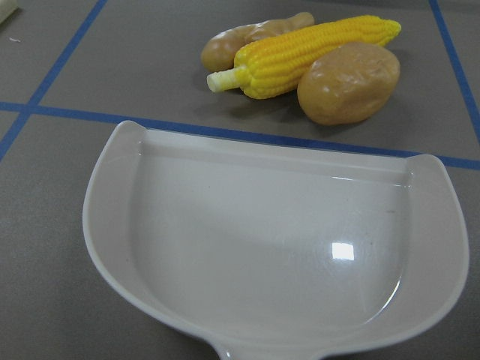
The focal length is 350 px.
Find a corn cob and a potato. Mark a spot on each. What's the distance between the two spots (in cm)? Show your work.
Corn cob: pixel (271, 65), depth ≈ 28.5 cm
Potato: pixel (347, 85), depth ≈ 26.3 cm
Offset across the image ≈ 6.0 cm
Depth offset = 28.5 − 26.3 = 2.2 cm
Straight-line distance = √(offset across the image² + depth offset²) = √(6.0² + 2.2²) = 6.4 cm
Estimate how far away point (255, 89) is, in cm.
29.4
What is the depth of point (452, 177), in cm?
27.7
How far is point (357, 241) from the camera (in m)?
0.24
